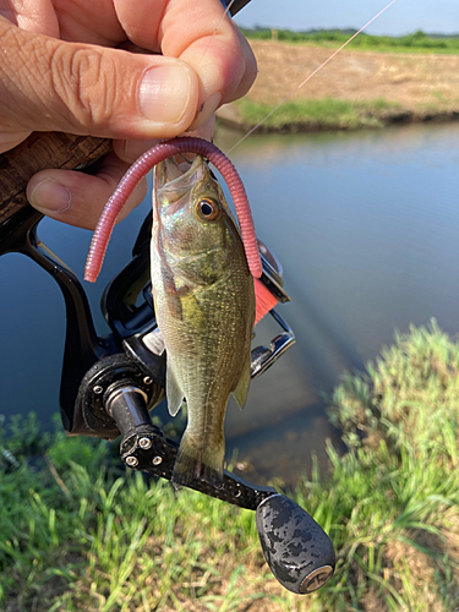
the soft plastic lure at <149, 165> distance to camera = 16.7 centimeters
